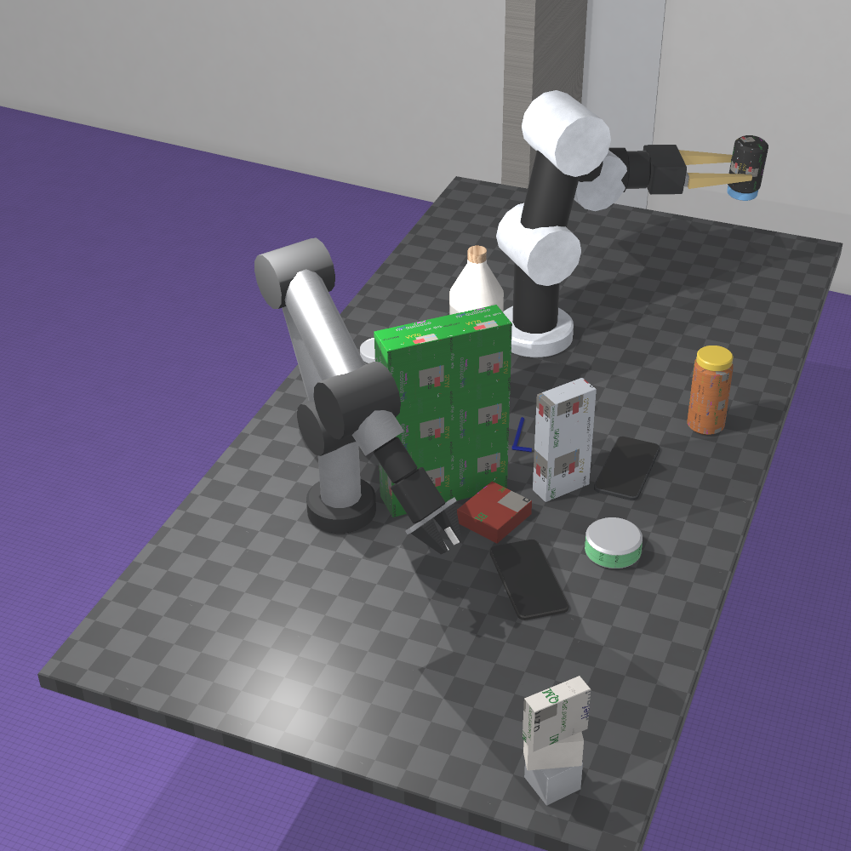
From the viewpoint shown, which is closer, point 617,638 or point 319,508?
point 617,638

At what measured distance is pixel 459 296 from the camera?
2.276 metres

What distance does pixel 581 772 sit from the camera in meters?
1.761

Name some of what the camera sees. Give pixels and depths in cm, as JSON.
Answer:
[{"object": "box", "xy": [451, 399], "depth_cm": 211.7}]

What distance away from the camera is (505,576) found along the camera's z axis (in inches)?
82.12

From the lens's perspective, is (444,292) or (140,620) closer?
(140,620)

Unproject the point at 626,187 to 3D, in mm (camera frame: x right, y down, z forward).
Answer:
(366, -433, 2570)

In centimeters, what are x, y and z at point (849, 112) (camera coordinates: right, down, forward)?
(121.7, -89.7, 405.0)

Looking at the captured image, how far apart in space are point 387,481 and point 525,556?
24.5 centimetres

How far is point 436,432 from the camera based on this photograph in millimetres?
2143

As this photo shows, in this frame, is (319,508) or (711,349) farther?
(711,349)

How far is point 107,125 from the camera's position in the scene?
536.8cm

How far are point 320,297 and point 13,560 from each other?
1.743 meters

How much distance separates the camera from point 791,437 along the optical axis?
378.3cm

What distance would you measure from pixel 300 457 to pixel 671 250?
0.977 metres

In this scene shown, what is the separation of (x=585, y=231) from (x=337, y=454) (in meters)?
1.046

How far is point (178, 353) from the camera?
4141 mm

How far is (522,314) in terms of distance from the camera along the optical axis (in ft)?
8.364
